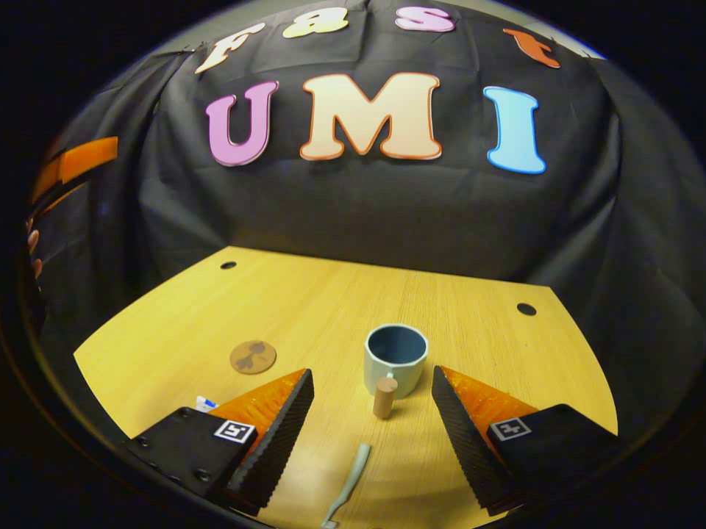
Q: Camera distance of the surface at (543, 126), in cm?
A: 35.6
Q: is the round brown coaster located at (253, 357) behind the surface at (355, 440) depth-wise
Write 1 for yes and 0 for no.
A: 1
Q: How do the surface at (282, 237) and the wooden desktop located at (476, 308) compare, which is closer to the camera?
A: wooden desktop located at (476, 308)
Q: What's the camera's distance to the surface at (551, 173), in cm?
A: 40.7
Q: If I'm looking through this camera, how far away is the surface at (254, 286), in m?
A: 0.566
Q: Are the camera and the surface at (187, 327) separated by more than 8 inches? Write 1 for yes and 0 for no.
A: 1
